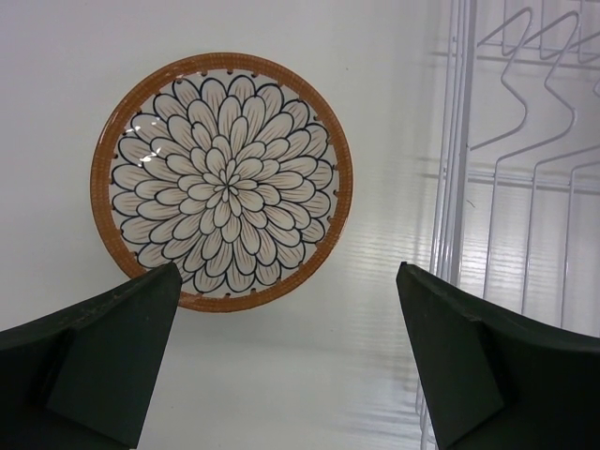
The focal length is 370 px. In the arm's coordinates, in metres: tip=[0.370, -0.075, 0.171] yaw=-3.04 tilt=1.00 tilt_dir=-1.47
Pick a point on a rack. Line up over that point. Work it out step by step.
Rack: pixel (519, 157)
Spot straight below the gripper: (296, 272)
Gap right in the image ≈ 0.192 m
Gap up in the image ≈ 0.094 m
Image right, in the arm's axes = (cos(yaw), sin(yaw)) = (cos(-3.04), sin(-3.04)) = (-0.995, -0.101)
Image up, in the arm's axes = (-sin(yaw), cos(yaw)) = (0.101, -0.995)
Move = gap right * image right + gap up * image up = 0.192 * (-0.995, -0.101) + 0.094 * (0.101, -0.995) = (-0.182, -0.113) m
Goal = tip + move = (0.370, -0.075) + (-0.182, -0.113) = (0.188, -0.188) m
Length of the move = sqrt((-0.182)^2 + (-0.113)^2) = 0.214 m
Lined up already (within 0.02 m)? 0.214 >= 0.02, so no
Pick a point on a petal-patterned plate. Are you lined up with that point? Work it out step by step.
Petal-patterned plate: pixel (221, 168)
Spot straight below the gripper: (296, 272)
Gap right in the image ≈ -0.063 m
Gap up in the image ≈ 0.088 m
Image right, in the arm's axes = (cos(yaw), sin(yaw)) = (cos(-3.04), sin(-3.04)) = (-0.995, -0.101)
Image up, in the arm's axes = (-sin(yaw), cos(yaw)) = (0.101, -0.995)
Move = gap right * image right + gap up * image up = -0.063 * (-0.995, -0.101) + 0.088 * (0.101, -0.995) = (0.072, -0.081) m
Goal = tip + move = (0.370, -0.075) + (0.072, -0.081) = (0.442, -0.156) m
Length of the move = sqrt(0.072^2 + (-0.081)^2) = 0.108 m
Lined up (within 0.02 m)? 0.108 >= 0.02, so no
